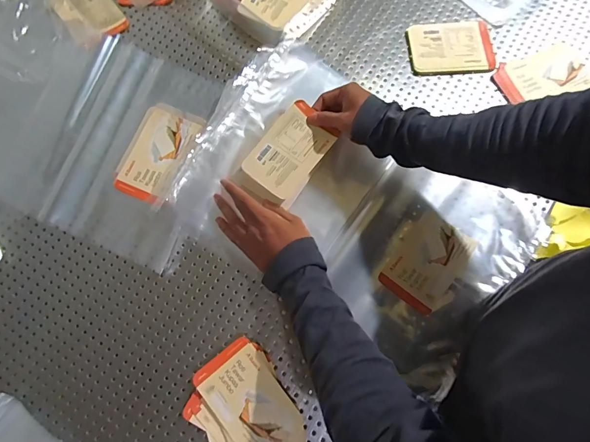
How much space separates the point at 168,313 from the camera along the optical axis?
478 mm

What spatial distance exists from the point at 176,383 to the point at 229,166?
0.308 metres

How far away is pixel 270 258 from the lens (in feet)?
1.509

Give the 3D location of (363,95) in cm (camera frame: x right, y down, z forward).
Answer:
(8.7, -16.2, 45.7)

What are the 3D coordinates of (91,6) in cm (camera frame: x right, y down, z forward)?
(-33.2, -35.0, 55.8)

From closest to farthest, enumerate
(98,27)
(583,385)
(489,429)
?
(583,385), (489,429), (98,27)

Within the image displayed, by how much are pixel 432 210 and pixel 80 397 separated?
1.776 feet

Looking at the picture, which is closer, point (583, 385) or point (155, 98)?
point (583, 385)

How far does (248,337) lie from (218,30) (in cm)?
48.6

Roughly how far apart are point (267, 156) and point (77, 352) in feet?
1.214

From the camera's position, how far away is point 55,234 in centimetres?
48.9

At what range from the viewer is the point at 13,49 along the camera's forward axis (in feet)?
1.710

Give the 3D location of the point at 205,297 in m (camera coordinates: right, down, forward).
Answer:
(-0.126, 0.107, 0.486)

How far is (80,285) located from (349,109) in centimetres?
44.0

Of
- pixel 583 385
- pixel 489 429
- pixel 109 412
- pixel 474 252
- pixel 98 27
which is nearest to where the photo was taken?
pixel 583 385

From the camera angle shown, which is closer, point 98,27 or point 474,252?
point 474,252

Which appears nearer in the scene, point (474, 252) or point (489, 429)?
point (489, 429)

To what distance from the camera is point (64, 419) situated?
1.432 ft

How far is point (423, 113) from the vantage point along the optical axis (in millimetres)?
437

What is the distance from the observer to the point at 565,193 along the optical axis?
0.356 m

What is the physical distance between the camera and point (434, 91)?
1.872 ft

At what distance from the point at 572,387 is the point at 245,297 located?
1.171ft

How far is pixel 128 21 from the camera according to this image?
0.559 metres
